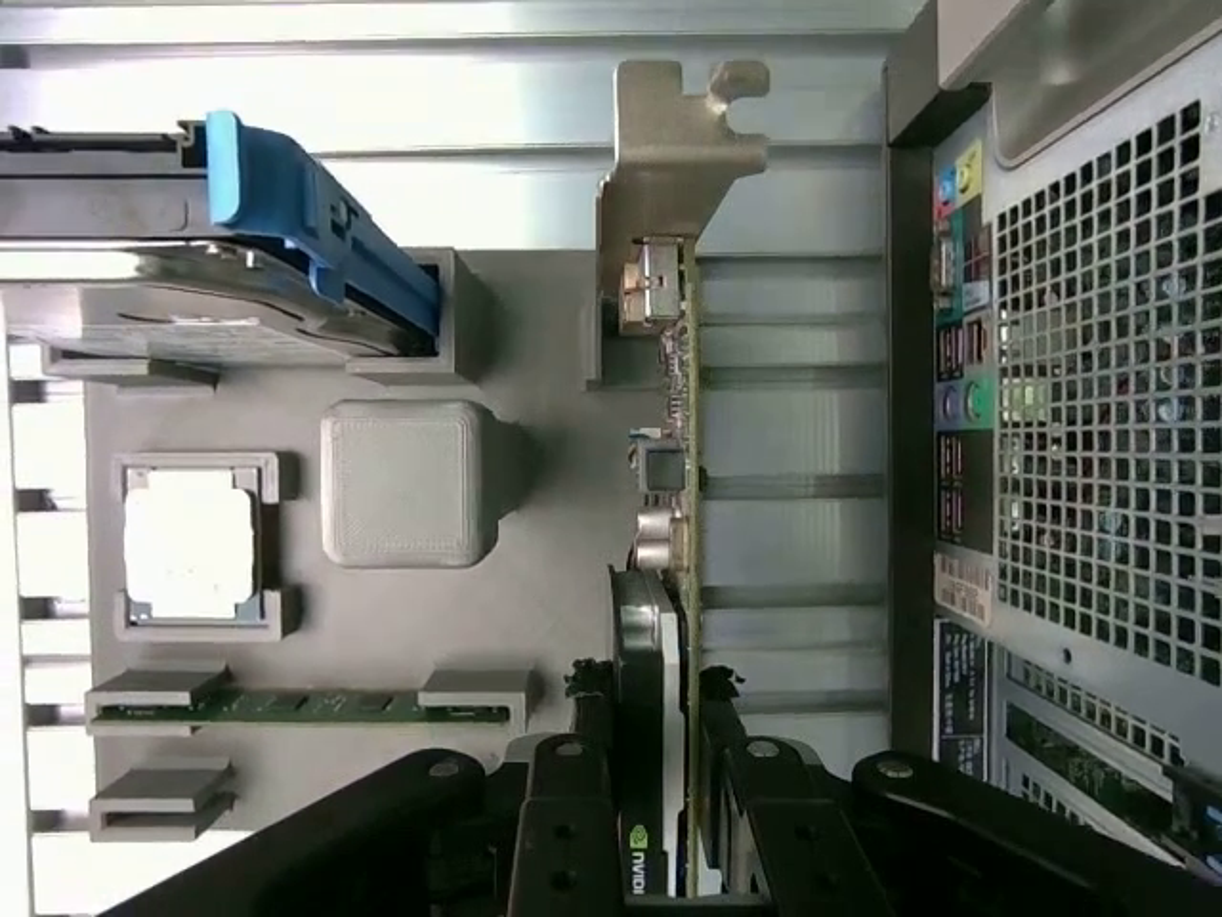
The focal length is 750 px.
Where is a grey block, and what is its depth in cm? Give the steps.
Location: (403, 480)
Edges: (421, 400), (421, 568)
Span in the image = 568 - 400 = 168 px
True span ≈ 2.9 cm
Depth = focal length * true span / span in the image = 750 * 2.9 / 168 = 12.9 cm
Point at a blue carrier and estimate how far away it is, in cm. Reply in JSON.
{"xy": [306, 213], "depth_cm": 12.1}
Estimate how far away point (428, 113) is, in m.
0.27
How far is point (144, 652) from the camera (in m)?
0.27
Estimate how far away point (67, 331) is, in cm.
17.5
